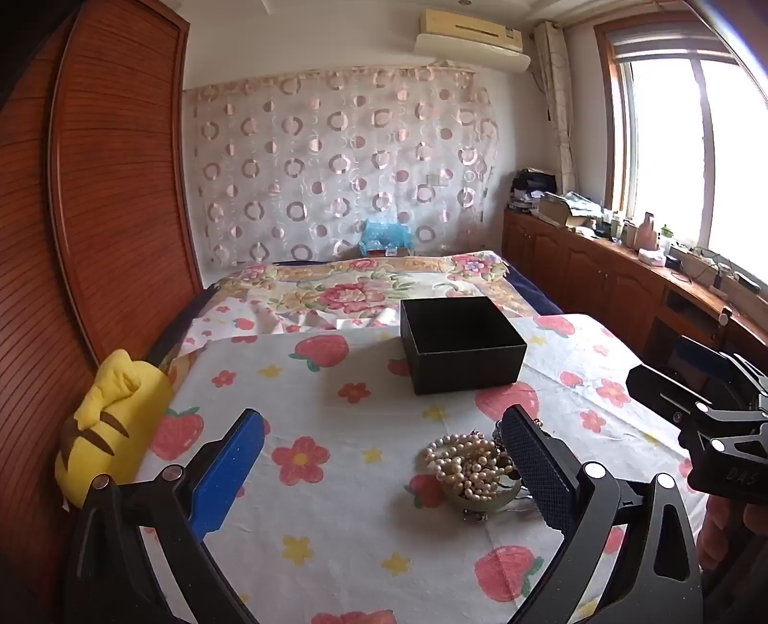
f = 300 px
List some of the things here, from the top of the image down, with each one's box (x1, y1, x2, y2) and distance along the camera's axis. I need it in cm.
floral curtain: [185, 66, 498, 265], 178.1 cm
cardboard box: [537, 192, 601, 228], 139.5 cm
wooden cabinet: [502, 210, 531, 277], 204.8 cm
blue plastic bag: [359, 220, 413, 255], 209.5 cm
wooden cabinet: [529, 224, 565, 303], 170.7 cm
wooden cabinet: [561, 249, 608, 322], 140.4 cm
wooden cabinet: [602, 258, 663, 355], 102.8 cm
black box: [400, 297, 527, 395], 39.8 cm
pearl necklace: [421, 431, 516, 502], 20.6 cm
green bowl: [441, 480, 522, 513], 18.7 cm

